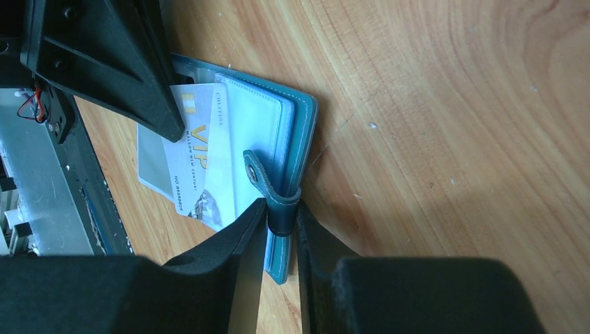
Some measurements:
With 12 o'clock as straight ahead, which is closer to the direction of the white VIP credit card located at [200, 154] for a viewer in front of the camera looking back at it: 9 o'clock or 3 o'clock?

3 o'clock

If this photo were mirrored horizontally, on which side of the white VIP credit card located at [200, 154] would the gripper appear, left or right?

left

